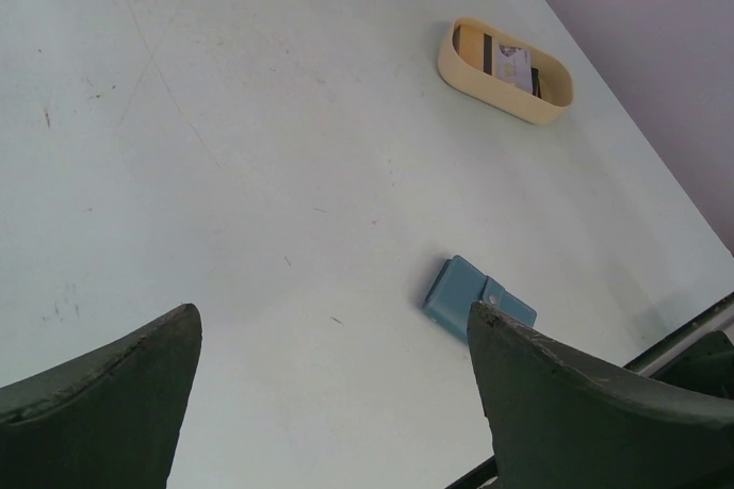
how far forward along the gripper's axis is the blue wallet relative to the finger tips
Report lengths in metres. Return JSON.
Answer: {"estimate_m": 0.181}
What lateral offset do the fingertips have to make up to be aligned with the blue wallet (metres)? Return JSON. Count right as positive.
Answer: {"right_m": 0.125}
